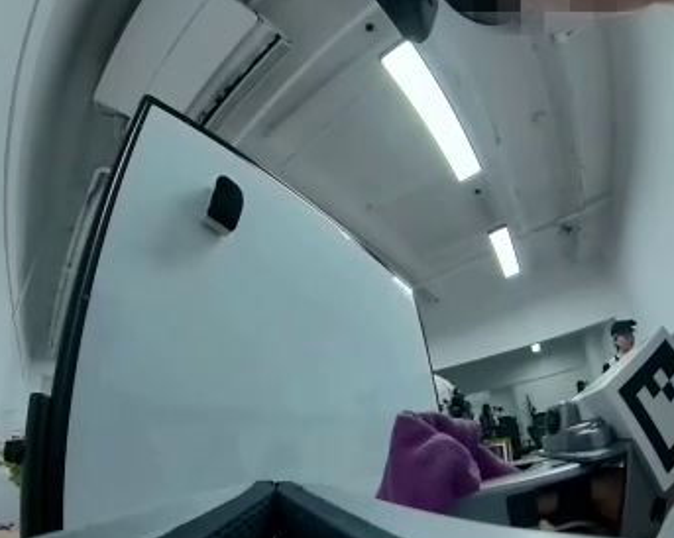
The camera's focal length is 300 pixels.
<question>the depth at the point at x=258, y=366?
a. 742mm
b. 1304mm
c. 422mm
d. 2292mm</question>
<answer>c</answer>
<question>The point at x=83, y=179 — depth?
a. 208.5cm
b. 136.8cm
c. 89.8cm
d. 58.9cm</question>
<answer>a</answer>
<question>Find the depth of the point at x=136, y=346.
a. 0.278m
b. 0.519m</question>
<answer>a</answer>
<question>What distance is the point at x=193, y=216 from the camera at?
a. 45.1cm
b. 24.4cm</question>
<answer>a</answer>
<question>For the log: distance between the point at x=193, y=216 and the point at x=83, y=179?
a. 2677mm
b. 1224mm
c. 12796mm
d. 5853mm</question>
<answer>a</answer>
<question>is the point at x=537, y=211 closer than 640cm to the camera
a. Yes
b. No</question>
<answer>a</answer>
